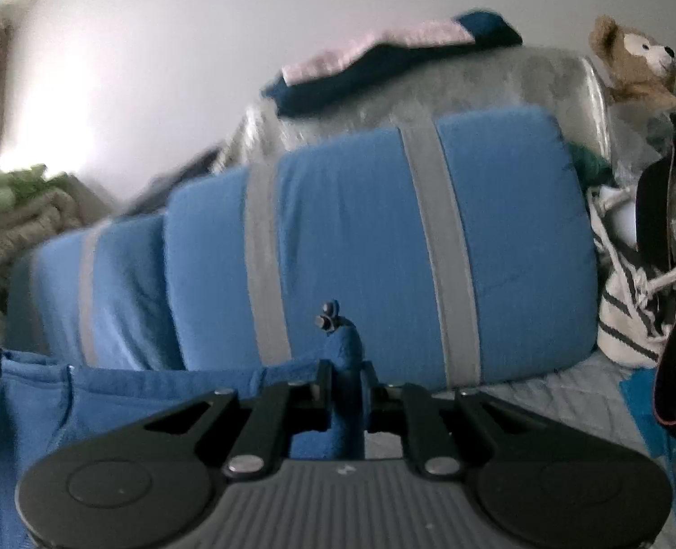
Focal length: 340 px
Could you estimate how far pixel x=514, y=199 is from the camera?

In this image, the depth of pixel x=514, y=199 is roughly 32.6 cm.

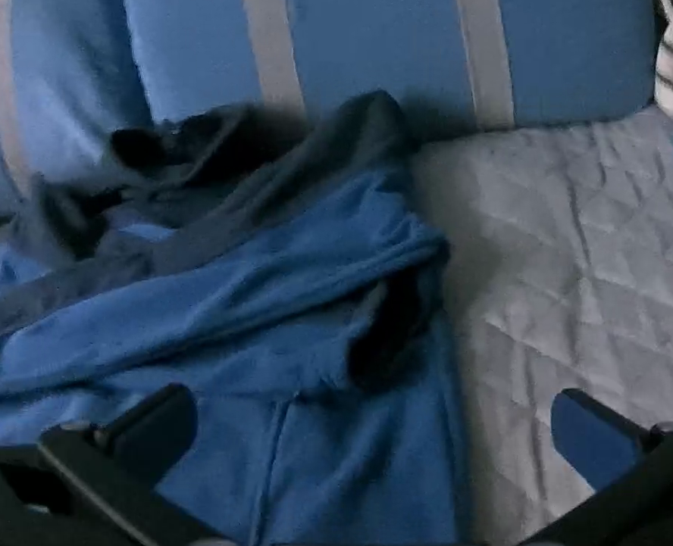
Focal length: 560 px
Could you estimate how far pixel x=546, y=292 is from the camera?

In this image, the depth of pixel x=546, y=292 is roughly 40.5 cm.

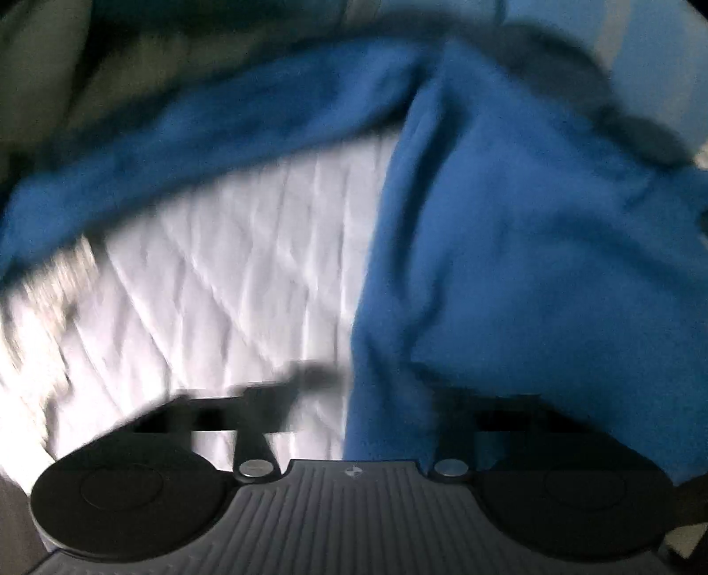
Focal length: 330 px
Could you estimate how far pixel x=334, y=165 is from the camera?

In this image, the depth of pixel x=334, y=165 is roughly 23.7 cm.

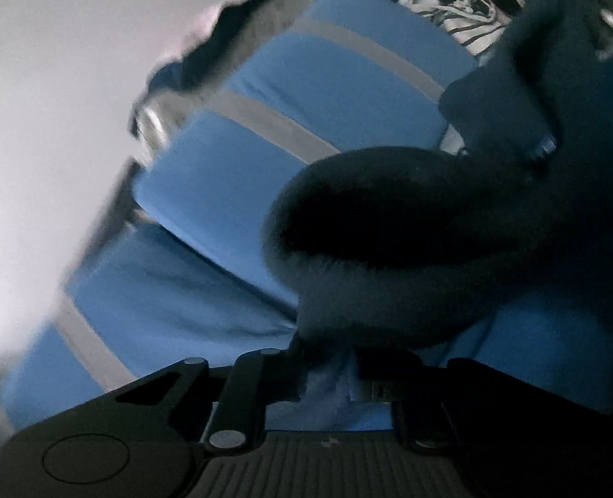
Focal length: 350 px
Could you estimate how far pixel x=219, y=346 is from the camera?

In this image, the depth of pixel x=219, y=346 is roughly 38.2 cm.

